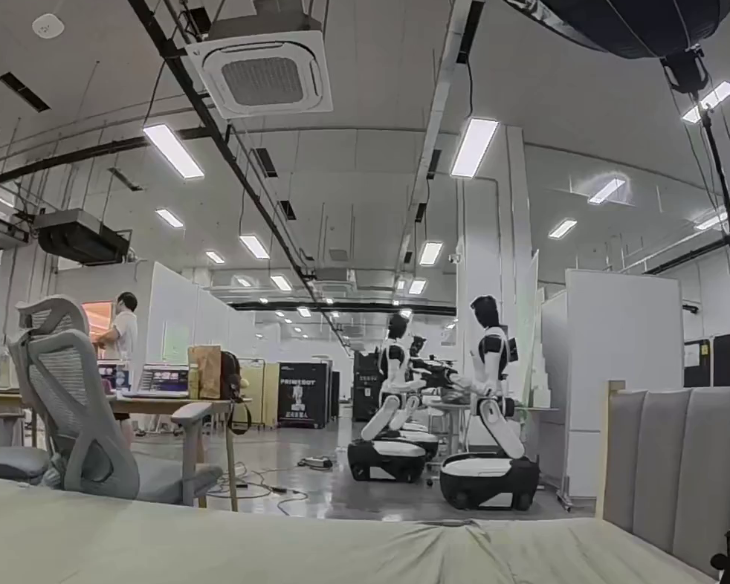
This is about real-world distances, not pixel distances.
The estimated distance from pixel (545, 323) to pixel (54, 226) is 6.97m.
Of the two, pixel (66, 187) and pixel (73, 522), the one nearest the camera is pixel (73, 522).
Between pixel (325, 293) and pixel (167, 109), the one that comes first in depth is pixel (167, 109).
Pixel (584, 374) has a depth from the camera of 2.80m.
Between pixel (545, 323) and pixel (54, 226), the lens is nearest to pixel (545, 323).
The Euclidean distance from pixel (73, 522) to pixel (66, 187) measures 8.43m.
